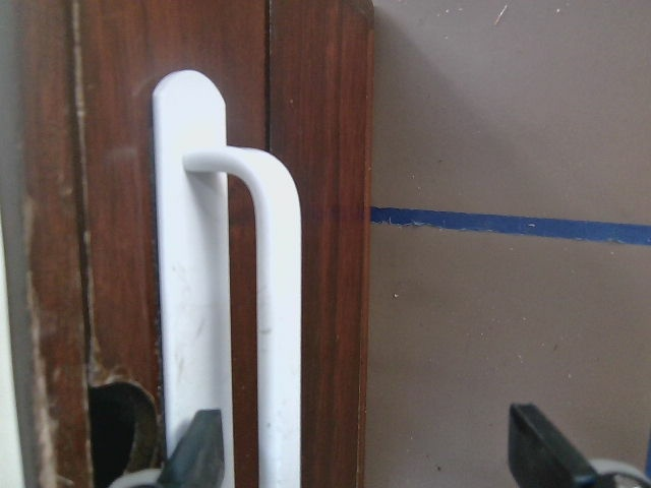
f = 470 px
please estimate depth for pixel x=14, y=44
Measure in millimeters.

96

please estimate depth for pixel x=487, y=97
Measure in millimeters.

251

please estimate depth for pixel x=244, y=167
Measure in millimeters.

126

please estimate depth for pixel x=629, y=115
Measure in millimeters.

224

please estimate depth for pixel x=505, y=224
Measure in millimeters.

254

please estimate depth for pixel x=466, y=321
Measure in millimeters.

269

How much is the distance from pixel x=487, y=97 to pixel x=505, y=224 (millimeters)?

68

